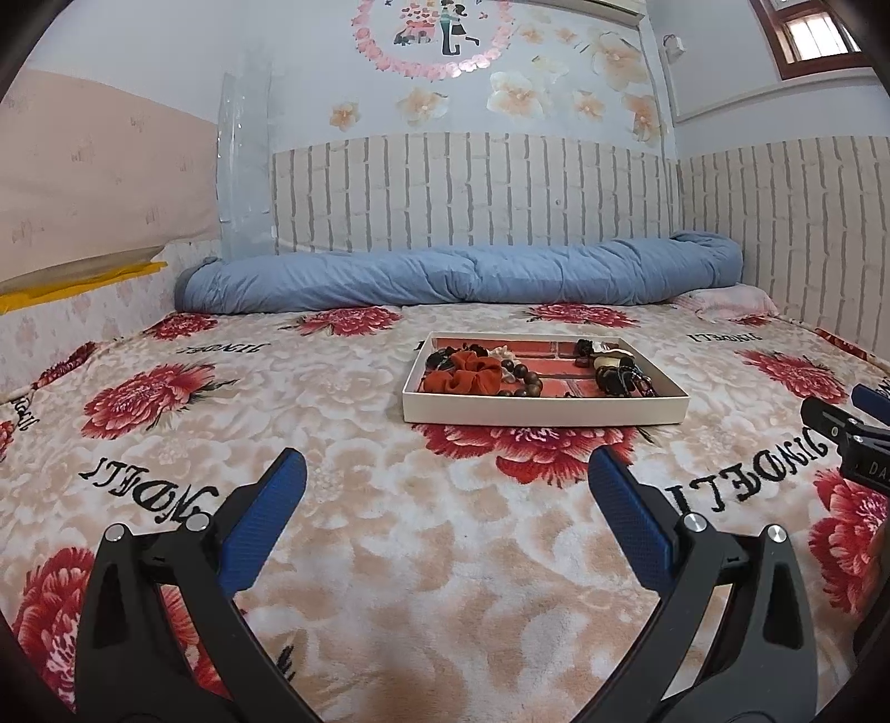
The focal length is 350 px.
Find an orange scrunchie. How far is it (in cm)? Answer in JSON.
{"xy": [477, 375], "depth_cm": 37.7}
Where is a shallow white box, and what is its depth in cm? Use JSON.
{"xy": [424, 407], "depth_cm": 34.9}
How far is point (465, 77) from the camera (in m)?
1.08
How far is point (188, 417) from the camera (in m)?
0.34
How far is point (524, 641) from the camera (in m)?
0.13
